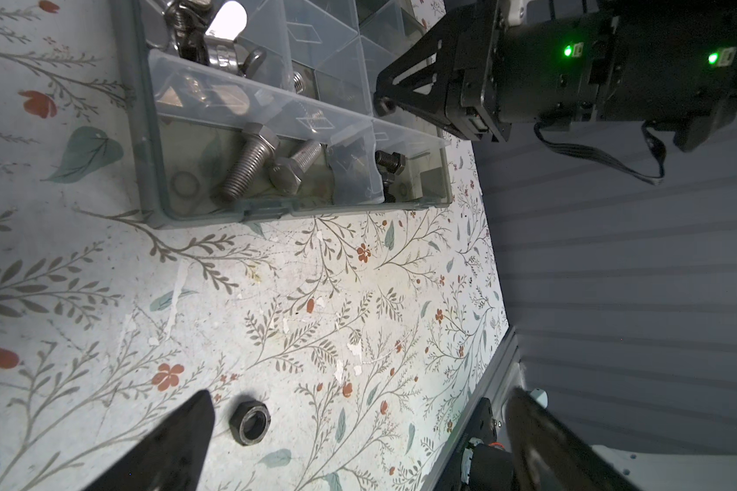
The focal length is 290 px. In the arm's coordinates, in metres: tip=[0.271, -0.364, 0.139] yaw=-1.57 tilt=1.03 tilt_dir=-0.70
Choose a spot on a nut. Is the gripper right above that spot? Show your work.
Nut: pixel (249, 422)
Where the gripper would land: (203, 367)
Gap right in the image ≈ 0.030 m
Gap up in the image ≈ -0.033 m
Image right, in the arm's axes = (cos(yaw), sin(yaw)) = (cos(-1.57), sin(-1.57)) = (0.001, -1.000)
Image up, in the arm's axes = (-sin(yaw), cos(yaw)) = (1.000, 0.001)
Move = gap right × image right + gap up × image up = 0.030 × (0.001, -1.000) + (-0.033) × (1.000, 0.001) = (-0.033, -0.030) m
Target = tip + move = (0.271, -0.364) + (-0.033, -0.030) = (0.238, -0.394) m
Length of the move = √((-0.033)² + (-0.030)²) = 0.045 m
Lined up (within 0.02 m)? 0.045 ≥ 0.02, so no
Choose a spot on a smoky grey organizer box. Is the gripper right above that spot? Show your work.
Smoky grey organizer box: pixel (311, 33)
Where the gripper would land: (203, 367)
Gap right in the image ≈ 0.032 m
Gap up in the image ≈ 0.219 m
Image right, in the arm's axes = (cos(yaw), sin(yaw)) = (cos(-1.57), sin(-1.57)) = (0.001, -1.000)
Image up, in the arm's axes = (-sin(yaw), cos(yaw)) = (1.000, 0.001)
Move = gap right × image right + gap up × image up = 0.032 × (0.001, -1.000) + 0.219 × (1.000, 0.001) = (0.219, -0.032) m
Target = tip + move = (0.271, -0.364) + (0.219, -0.032) = (0.490, -0.396) m
Length of the move = √(0.219² + (-0.032)²) = 0.221 m
Lined up (within 0.02 m)? 0.221 ≥ 0.02, so no
